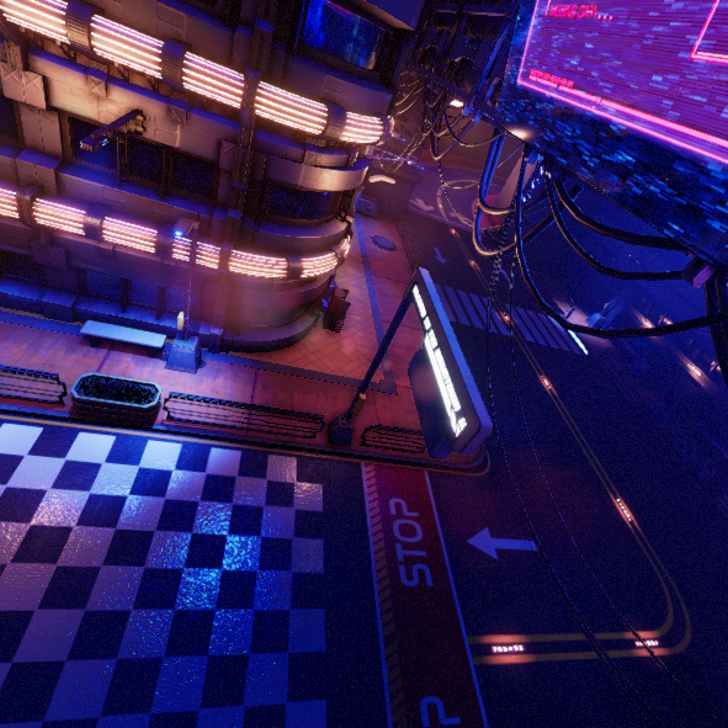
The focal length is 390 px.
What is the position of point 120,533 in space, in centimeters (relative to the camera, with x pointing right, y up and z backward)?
(-619, -432, -1021)

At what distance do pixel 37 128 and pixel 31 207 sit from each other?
83.1 inches

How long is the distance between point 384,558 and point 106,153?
1454 cm

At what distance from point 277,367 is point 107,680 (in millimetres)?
10260

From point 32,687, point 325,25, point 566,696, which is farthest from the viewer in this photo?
point 566,696

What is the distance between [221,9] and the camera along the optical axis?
9.44m

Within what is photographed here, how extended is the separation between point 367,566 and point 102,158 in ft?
46.8

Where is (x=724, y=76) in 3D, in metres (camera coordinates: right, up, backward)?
(3.99, 3.17, -4.23)

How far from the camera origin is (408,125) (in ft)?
98.9

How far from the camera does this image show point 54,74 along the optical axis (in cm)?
959

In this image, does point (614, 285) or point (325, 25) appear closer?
point (325, 25)

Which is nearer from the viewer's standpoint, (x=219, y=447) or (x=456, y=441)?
(x=456, y=441)

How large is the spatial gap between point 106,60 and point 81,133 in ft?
8.05

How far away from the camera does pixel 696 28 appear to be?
4.52 meters

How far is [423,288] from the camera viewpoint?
31.8ft

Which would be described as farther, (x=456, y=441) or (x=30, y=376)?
(x=30, y=376)

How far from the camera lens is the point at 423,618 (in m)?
11.2

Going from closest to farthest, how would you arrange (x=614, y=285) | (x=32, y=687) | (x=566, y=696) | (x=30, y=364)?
(x=32, y=687) < (x=566, y=696) < (x=30, y=364) < (x=614, y=285)

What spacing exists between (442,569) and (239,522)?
6452 mm

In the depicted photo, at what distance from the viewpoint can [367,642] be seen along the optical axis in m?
10.4

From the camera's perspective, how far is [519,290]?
33224 mm

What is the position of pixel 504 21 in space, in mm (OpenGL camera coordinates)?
(3872, 9430, -10619)

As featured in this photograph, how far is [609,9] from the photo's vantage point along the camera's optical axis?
5874mm
